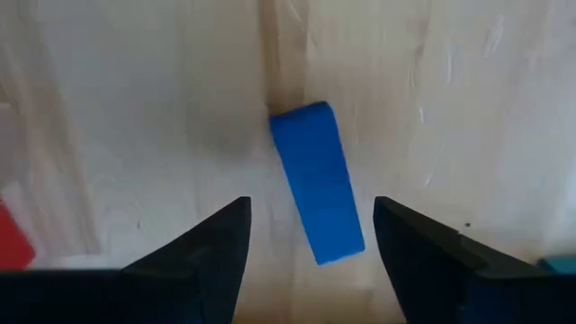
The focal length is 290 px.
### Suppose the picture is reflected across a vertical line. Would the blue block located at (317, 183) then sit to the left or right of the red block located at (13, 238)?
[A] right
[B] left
B

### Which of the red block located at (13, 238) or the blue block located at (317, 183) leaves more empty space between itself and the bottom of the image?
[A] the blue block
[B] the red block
A

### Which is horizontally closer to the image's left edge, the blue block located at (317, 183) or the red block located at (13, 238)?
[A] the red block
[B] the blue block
A

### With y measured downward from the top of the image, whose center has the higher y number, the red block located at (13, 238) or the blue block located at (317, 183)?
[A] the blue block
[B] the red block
B

